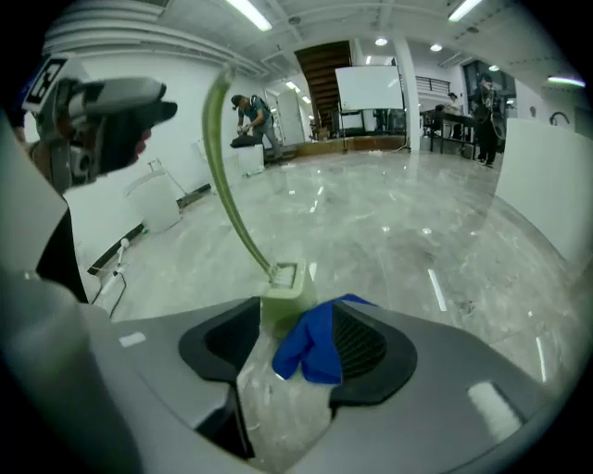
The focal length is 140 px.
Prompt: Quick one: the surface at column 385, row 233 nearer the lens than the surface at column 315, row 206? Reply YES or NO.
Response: YES

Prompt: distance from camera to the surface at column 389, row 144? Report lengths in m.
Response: The surface at column 389, row 144 sits about 2.27 metres away.

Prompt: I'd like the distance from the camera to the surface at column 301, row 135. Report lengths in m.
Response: I'd estimate 4.11 metres.

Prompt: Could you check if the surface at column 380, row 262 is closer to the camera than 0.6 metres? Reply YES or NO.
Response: YES

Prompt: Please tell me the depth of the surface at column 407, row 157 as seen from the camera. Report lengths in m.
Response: I'd say 1.45 metres.

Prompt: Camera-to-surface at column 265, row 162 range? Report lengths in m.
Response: It's roughly 2.97 metres from the lens.

